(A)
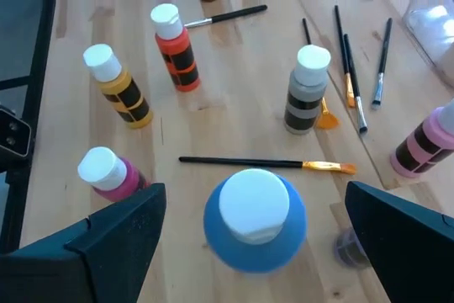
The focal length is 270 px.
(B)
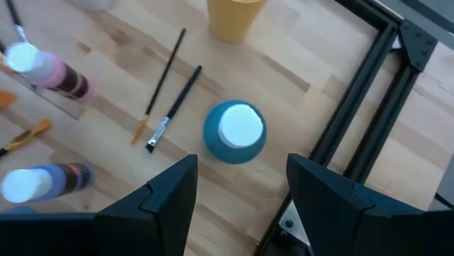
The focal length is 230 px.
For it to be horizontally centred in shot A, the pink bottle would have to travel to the left.
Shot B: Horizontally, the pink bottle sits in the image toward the left.
